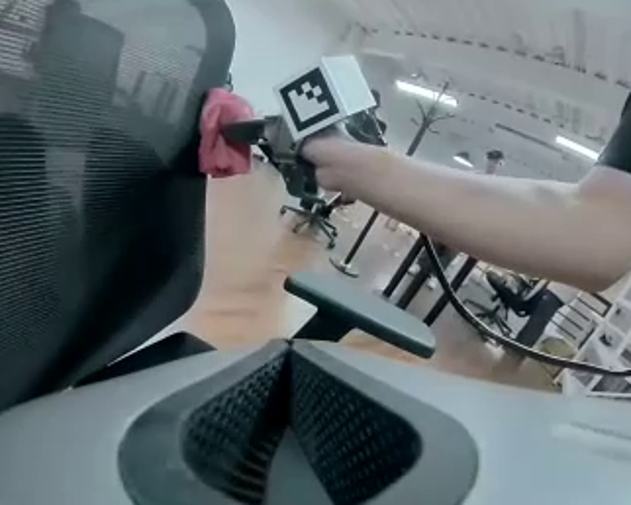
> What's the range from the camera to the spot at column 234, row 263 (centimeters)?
About 166.0 centimeters from the camera.
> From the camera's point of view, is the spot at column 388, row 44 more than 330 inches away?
no
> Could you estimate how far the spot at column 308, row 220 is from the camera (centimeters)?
The depth is 269.4 centimeters.
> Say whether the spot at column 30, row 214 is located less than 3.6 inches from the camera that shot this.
no
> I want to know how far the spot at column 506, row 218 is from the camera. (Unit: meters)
It's 0.247 meters away.
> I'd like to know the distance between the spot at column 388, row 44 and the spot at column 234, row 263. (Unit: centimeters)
Roughly 404.3 centimeters in a straight line.
